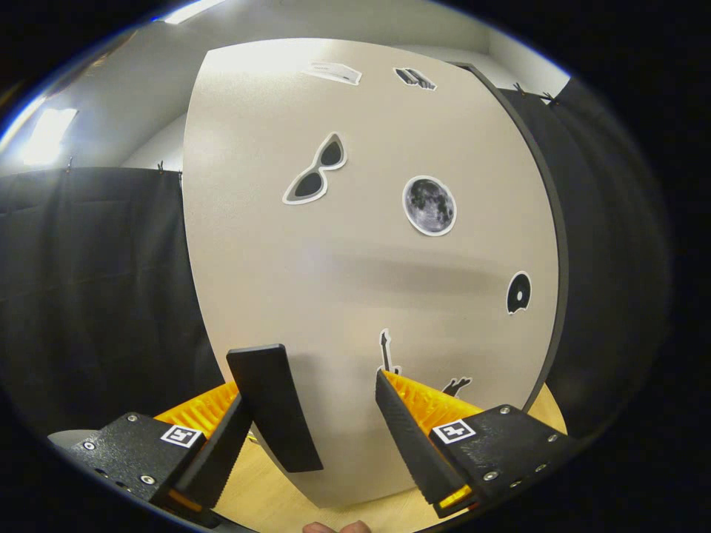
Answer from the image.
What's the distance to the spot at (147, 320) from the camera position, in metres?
It's about 0.684 m away.
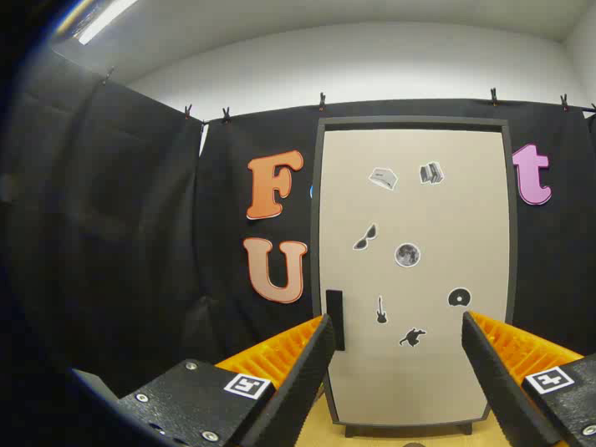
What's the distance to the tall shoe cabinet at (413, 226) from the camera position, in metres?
It's about 0.436 m away.
